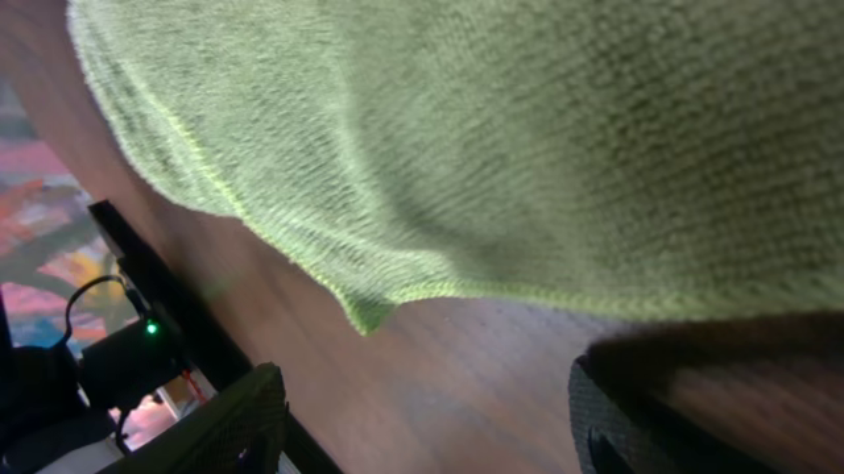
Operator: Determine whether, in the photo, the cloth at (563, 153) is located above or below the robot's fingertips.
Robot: above
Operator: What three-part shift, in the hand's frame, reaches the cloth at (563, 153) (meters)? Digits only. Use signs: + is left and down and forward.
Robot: -0.020, -0.057, -0.016
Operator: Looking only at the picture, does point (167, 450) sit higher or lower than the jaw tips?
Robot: lower
